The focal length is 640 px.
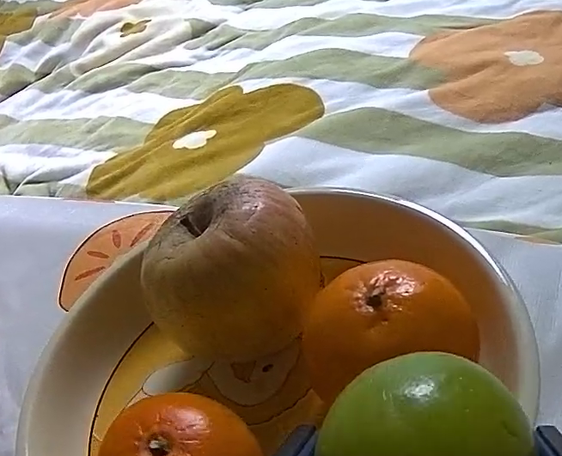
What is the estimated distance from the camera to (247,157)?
0.70 m

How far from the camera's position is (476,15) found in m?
0.84

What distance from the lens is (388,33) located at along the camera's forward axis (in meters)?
0.85

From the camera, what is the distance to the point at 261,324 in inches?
9.09

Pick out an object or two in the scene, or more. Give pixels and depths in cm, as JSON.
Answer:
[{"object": "brownish apple", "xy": [232, 279], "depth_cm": 22.5}, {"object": "flowered quilt", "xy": [498, 103], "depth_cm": 67.4}]

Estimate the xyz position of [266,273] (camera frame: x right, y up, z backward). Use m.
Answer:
(-0.005, -0.016, -0.226)

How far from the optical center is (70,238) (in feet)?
1.25

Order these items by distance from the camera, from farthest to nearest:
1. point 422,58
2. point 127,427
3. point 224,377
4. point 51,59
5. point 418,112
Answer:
1. point 51,59
2. point 422,58
3. point 418,112
4. point 224,377
5. point 127,427

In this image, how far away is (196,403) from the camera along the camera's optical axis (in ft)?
0.67

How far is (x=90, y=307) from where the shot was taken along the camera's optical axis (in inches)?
10.95

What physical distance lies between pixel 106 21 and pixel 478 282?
1108 millimetres

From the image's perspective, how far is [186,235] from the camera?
247 millimetres

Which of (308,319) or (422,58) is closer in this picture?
(308,319)

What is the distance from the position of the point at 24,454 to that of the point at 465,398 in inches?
7.23

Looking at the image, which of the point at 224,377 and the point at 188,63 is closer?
the point at 224,377

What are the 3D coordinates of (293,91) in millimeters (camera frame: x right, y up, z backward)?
(12, 170, -790)

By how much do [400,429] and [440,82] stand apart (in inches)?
26.48

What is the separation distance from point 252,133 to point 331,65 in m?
0.15
